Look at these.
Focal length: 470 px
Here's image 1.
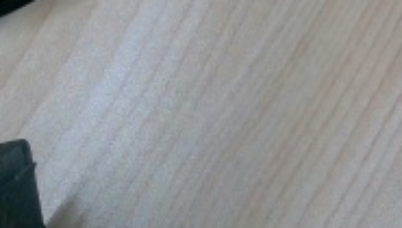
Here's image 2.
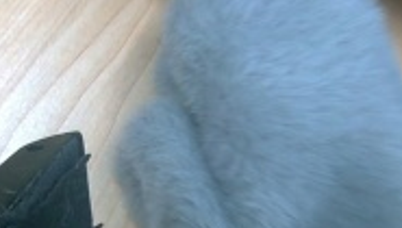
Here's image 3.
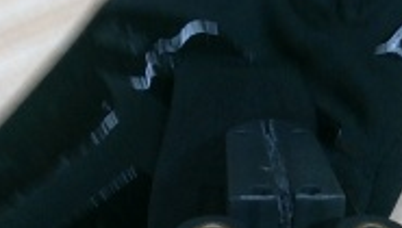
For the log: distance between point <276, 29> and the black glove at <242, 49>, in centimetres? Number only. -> 1.5
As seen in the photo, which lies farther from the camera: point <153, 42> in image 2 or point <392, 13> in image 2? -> point <392, 13> in image 2
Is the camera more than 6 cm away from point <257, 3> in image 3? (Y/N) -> Y
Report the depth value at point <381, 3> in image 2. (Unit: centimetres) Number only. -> 26.4
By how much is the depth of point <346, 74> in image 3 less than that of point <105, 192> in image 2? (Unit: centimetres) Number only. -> 6.7
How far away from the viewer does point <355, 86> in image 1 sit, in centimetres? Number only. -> 11.0
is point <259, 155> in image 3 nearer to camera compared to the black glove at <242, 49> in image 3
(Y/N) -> Y
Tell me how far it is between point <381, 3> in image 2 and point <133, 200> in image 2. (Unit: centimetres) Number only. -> 17.8
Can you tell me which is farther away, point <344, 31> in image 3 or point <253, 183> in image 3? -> point <344, 31> in image 3
